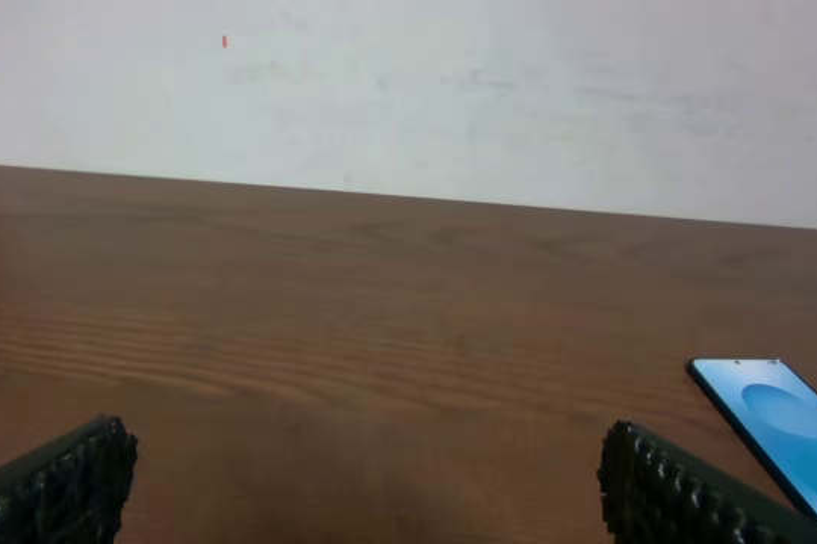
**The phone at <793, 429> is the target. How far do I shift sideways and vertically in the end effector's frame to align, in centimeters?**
27.0 cm to the right; 15.6 cm down

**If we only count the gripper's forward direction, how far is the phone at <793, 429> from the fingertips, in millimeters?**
~165 mm

